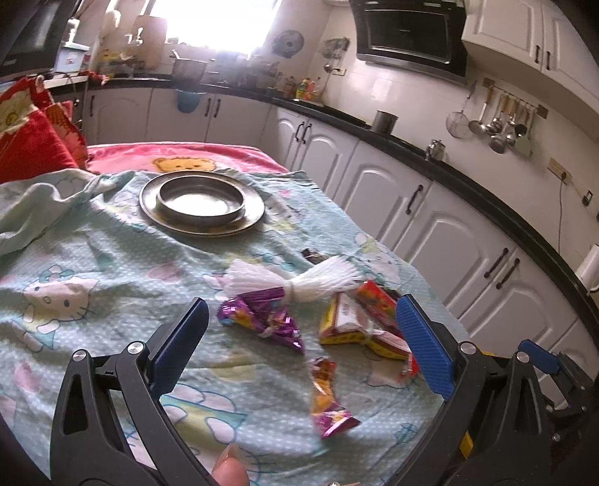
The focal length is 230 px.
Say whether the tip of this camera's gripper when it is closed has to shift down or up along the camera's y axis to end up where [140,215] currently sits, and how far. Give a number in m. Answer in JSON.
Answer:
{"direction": "up", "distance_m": 0.065}

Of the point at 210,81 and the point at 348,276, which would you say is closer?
the point at 348,276

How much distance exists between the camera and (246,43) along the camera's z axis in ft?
4.597

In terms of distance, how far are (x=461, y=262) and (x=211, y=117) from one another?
5.035 ft

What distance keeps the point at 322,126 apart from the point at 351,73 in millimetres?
914

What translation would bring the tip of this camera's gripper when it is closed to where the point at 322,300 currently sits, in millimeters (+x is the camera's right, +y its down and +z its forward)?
(26, 38, 129)

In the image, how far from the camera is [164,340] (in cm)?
6.9

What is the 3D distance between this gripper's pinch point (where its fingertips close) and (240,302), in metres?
0.084

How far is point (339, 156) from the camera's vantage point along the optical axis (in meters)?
1.059

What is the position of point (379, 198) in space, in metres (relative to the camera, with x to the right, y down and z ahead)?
(0.337, -0.167, 0.918)

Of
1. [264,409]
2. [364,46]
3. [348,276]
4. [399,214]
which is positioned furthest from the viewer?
[364,46]

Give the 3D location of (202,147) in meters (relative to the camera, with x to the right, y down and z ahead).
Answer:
(-0.269, -0.252, 0.564)

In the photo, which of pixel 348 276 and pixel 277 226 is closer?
pixel 348 276

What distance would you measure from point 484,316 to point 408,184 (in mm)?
585

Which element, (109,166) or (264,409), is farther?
(109,166)

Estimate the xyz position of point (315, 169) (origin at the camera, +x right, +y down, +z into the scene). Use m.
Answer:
(0.084, -0.372, 1.204)

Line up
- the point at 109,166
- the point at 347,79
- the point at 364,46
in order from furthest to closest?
the point at 347,79
the point at 364,46
the point at 109,166

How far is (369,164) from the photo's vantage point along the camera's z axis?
0.935 metres

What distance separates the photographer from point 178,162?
1.485 ft

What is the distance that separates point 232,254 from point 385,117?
1251 millimetres

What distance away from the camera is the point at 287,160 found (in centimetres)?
137.5

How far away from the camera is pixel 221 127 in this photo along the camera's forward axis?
133.7cm

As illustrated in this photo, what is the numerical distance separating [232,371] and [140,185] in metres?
0.309

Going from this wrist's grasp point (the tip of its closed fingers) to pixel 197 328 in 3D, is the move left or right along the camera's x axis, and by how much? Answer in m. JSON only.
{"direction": "left", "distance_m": 0.045}

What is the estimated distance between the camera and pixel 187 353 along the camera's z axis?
7.8 cm

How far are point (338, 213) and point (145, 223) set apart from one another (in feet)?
1.162

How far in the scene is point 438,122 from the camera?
1.092 meters
